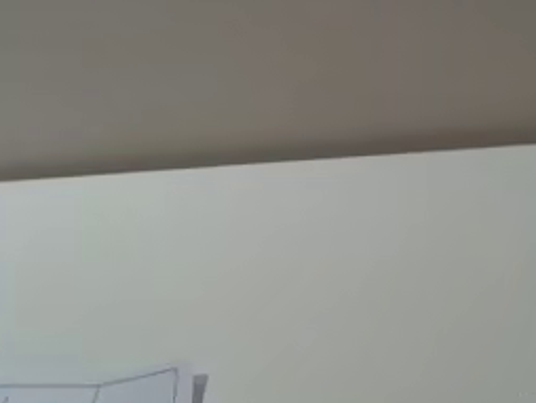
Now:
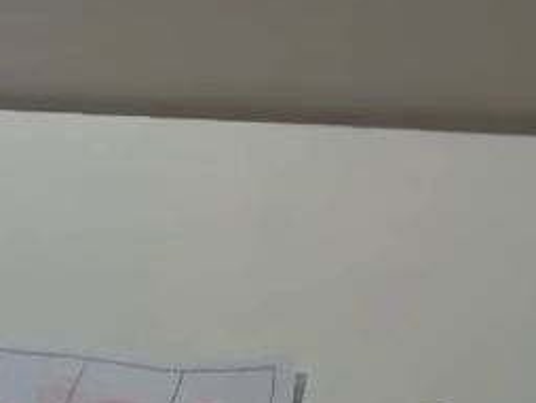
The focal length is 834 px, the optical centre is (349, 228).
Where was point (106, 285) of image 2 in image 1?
[26, 323]
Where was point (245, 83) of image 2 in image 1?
[145, 141]
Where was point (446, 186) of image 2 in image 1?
[322, 205]
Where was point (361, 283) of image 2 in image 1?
[251, 293]
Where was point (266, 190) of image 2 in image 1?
[166, 227]
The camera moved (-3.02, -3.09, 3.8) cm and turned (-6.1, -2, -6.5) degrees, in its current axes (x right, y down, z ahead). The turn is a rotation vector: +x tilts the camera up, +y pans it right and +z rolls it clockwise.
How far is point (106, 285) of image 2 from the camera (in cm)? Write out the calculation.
Match in image 1: (26, 323)
Lens distortion: small
With the camera's turn undone = (26, 323) rotated by (6.1, 2, 6.5) degrees = (57, 199)
Parallax in y = 199 - 285 = -86 px
Pixels from centre = 199 - 228 = -29 px
Depth = (focal length * move down - pixels from centre * move ahead) / parallax = (834 * (-3.09) - (-29) * 3.8) / (-86) = (-2577.06 - (-110.2)) / (-86) = -2466.86 / (-86) = 28.7 cm
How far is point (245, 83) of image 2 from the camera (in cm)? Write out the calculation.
Match in image 1: (145, 141)
Lens distortion: small
With the camera's turn undone = (145, 141) rotated by (6.1, 2, 6.5) degrees = (188, 30)
Parallax in x = 188 - 245 = -57 px
Pixels from centre = 188 - 349 = -161 px
Depth = (focal length * move right - pixels from centre * move ahead) / parallax = (834 * (-3.02) - (-161) * 3.8) / (-57) = (-2518.68 - (-611.8)) / (-57) = -1906.88 / (-57) = 33.5 cm
